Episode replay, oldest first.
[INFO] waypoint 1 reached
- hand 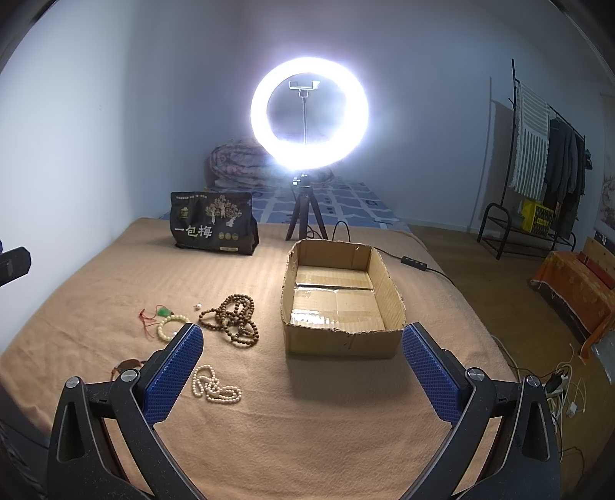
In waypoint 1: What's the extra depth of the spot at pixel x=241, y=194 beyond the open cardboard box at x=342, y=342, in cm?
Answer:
Something like 23.9 cm.
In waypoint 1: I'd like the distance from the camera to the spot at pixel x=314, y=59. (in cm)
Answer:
The spot at pixel x=314, y=59 sits about 37.3 cm away.
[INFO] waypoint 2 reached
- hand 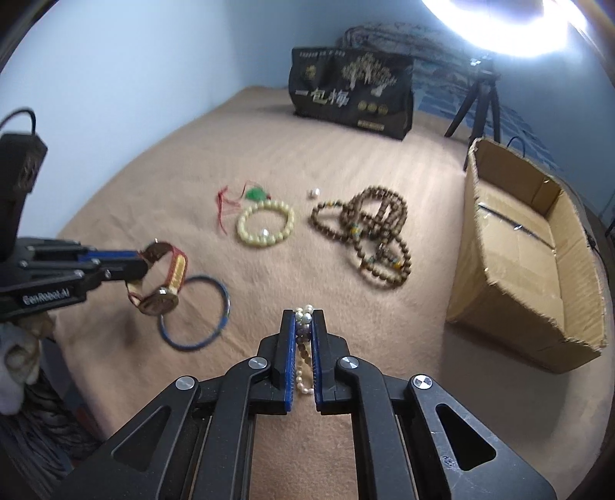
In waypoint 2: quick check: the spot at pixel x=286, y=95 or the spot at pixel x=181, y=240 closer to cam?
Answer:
Closer: the spot at pixel x=181, y=240
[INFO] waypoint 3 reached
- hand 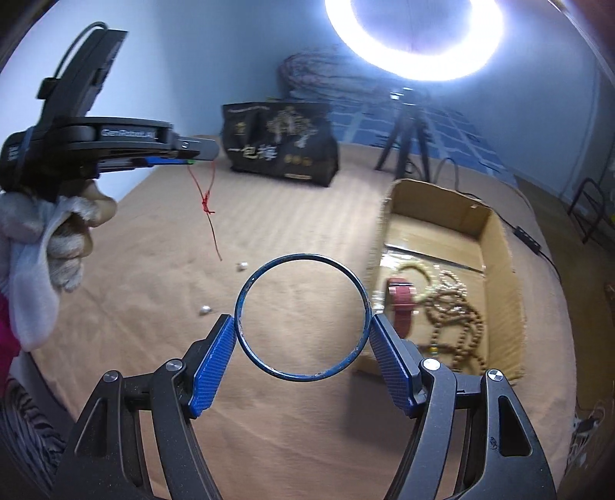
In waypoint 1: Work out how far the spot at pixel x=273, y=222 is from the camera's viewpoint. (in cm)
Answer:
Maybe 81.2 cm.
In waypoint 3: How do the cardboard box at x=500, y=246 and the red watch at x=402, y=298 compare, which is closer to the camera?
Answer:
The red watch is closer.
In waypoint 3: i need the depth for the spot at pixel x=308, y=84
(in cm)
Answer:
92.2 cm.
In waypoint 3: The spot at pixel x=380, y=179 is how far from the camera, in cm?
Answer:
42.9 cm.
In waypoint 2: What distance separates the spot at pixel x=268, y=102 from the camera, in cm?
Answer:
Depth: 49.4 cm.
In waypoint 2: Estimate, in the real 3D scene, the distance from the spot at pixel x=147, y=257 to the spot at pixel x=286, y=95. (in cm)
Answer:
It's about 55.7 cm.
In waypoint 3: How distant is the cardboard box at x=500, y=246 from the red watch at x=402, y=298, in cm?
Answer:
Around 19.1 cm, point to point.
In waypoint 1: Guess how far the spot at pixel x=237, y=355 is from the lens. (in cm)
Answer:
Looks like 30.1 cm.
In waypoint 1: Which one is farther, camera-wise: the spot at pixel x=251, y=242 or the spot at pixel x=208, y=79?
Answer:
The spot at pixel x=208, y=79 is further away.
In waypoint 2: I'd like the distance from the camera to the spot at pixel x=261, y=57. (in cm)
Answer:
Roughly 54.4 cm from the viewpoint.
